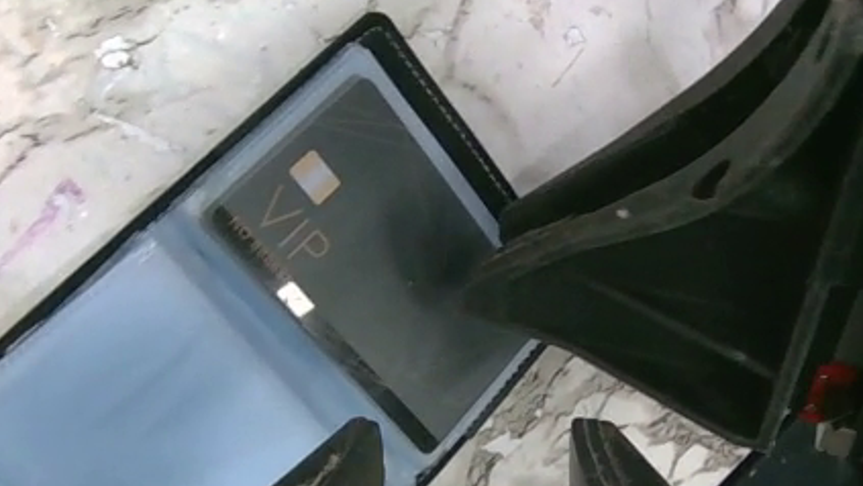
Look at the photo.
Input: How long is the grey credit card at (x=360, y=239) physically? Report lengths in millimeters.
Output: 85 millimeters
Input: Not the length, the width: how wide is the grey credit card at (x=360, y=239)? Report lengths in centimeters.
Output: 5.7 centimeters
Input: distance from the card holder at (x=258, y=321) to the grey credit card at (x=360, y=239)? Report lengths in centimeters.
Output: 3.2 centimeters
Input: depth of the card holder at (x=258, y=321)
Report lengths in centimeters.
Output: 20.8 centimeters
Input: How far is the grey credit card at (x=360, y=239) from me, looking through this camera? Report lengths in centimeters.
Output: 22.1 centimeters
